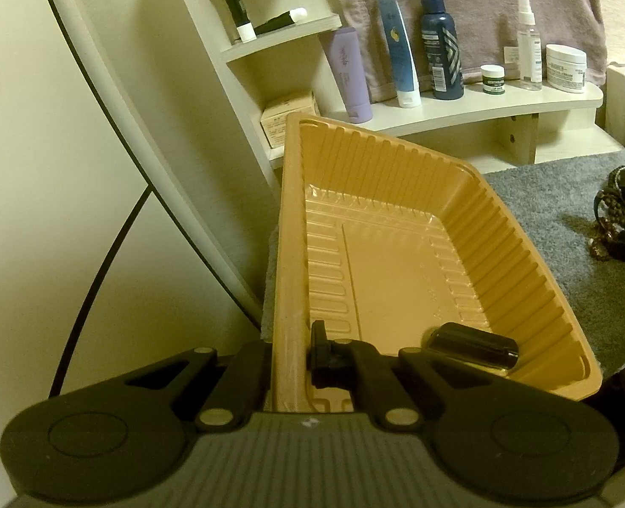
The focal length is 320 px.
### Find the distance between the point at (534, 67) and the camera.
27.2 centimetres

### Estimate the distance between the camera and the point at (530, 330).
19.4 centimetres

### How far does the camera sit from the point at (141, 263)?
34.8 centimetres

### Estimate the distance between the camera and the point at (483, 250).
26.2 centimetres

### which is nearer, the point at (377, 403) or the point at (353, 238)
The point at (377, 403)

